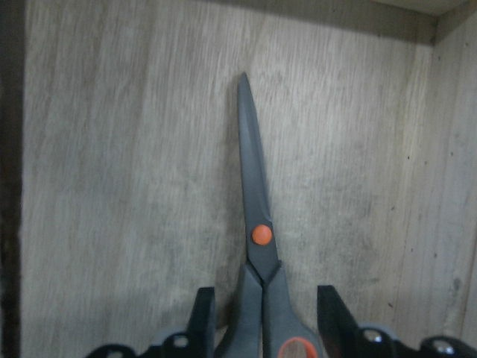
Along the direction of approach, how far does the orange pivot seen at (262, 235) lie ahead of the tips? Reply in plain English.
Around 0.016 m to go.
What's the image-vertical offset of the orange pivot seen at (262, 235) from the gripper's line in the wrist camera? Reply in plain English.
You need 0.029 m up.
